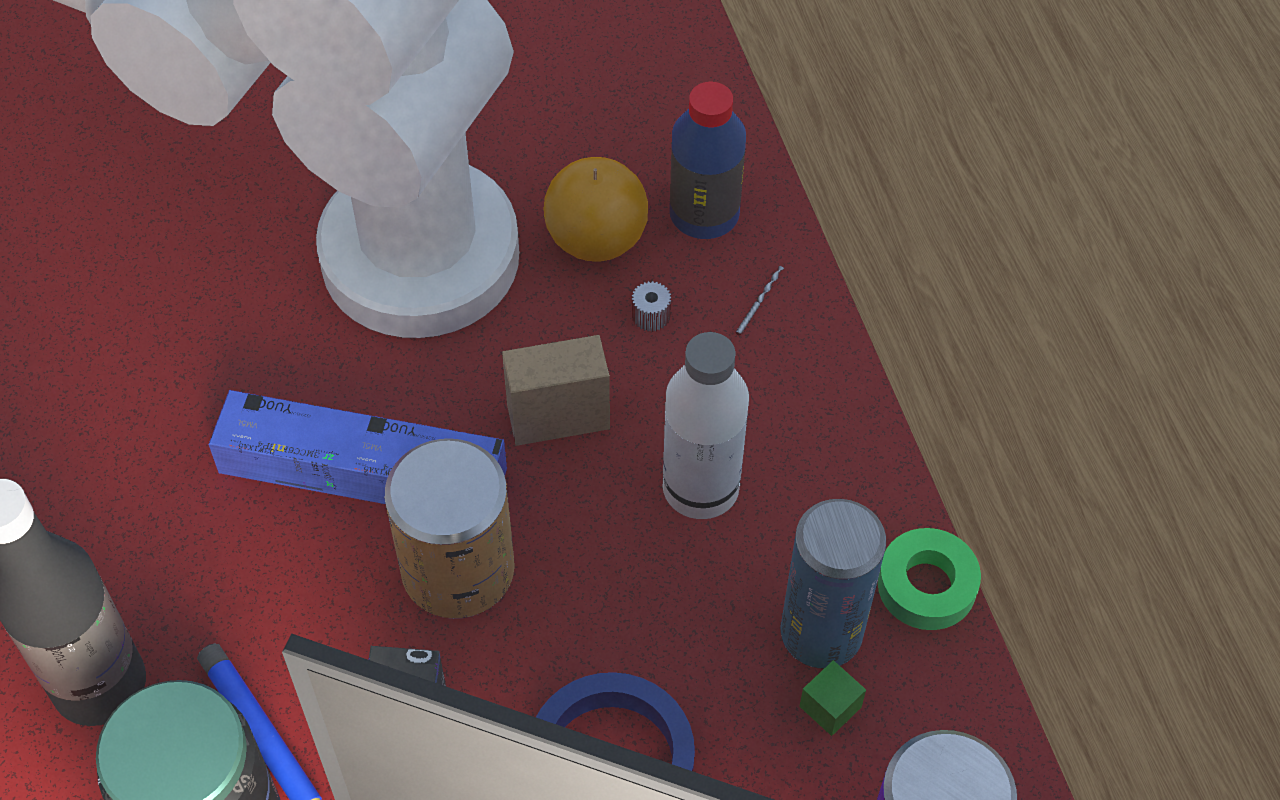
Range to the can @ (x=831, y=582)?
around 1.10 m
Camera distance of pixel (x=596, y=677)?
around 1.18 m
Which is closest to the camera between the gear @ (x=651, y=306) and pixel (x=939, y=747)?
pixel (x=939, y=747)
Estimate depth: the block @ (x=832, y=698).
around 1.17 m
From this vantage point, how far off is pixel (x=87, y=60)?
around 1.48 m
Which sits in front relative to the camera, pixel (x=1049, y=725) or pixel (x=575, y=181)?
pixel (x=575, y=181)
